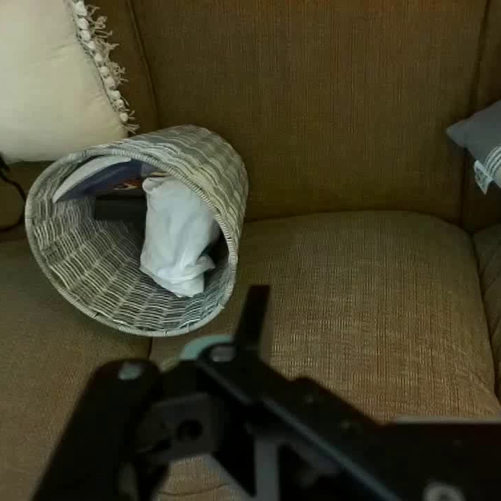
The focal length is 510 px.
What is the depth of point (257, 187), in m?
0.914
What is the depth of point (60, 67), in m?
0.707
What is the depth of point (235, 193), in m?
0.734
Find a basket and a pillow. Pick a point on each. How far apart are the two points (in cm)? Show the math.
Basket: at (86, 249), depth ≈ 75.5 cm
Pillow: at (3, 65), depth ≈ 68.1 cm
Offset across the image ≈ 25.8 cm
Depth offset = 75.5 − 68.1 = 7.4 cm
Distance = √(offset across the image² + depth offset²) = √(25.8² + 7.4²) = 26.8 cm
